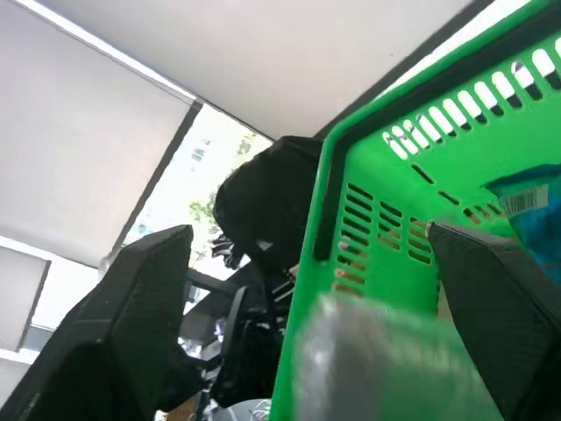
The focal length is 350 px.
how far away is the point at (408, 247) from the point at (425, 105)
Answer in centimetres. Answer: ~13.7 centimetres
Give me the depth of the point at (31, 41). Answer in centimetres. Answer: ~106.5 centimetres
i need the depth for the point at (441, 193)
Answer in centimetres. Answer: ~35.6 centimetres
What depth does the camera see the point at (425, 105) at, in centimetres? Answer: ~27.4 centimetres
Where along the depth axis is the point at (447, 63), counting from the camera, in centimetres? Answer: ~24.4 centimetres
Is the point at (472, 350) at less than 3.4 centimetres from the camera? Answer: no
